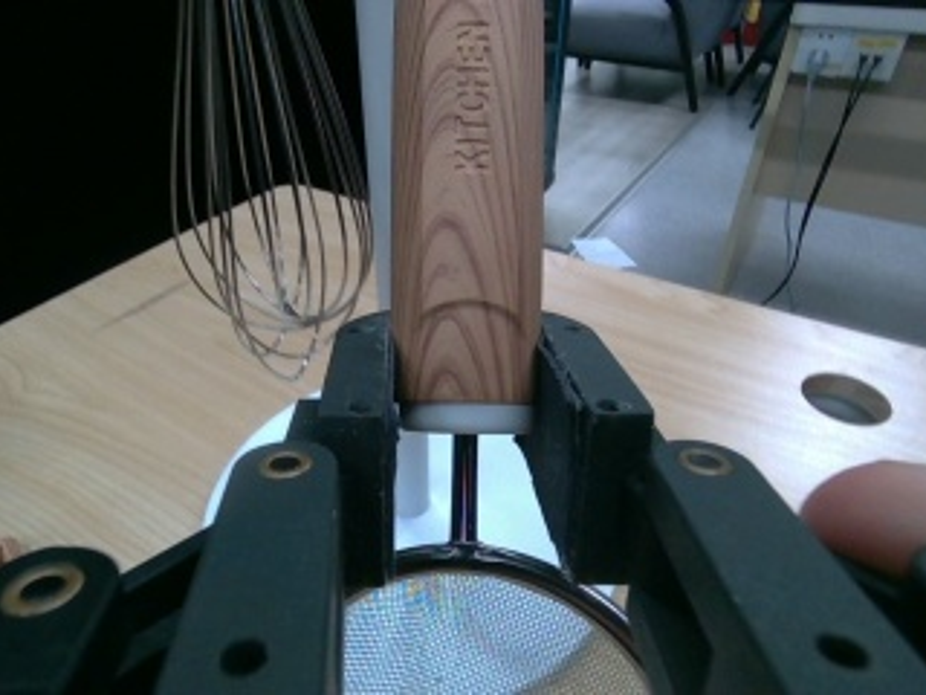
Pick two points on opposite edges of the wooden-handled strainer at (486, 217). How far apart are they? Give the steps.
Physical span ≈ 2.4 cm
Opposite edges: (392, 217), (542, 217)
Span in pixels = 542 - 392 = 150 px
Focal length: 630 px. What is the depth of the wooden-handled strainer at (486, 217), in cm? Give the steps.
Distance = focal length · physical span / span in pixels = 630 · 2.4 / 150 = 10.1 cm
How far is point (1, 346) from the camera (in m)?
0.461
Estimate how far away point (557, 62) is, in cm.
191.4
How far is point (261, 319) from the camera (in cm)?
47.1
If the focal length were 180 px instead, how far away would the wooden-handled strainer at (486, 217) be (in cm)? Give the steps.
Distance = focal length · physical span / span in pixels = 180 · 2.4 / 150 = 2.9 cm
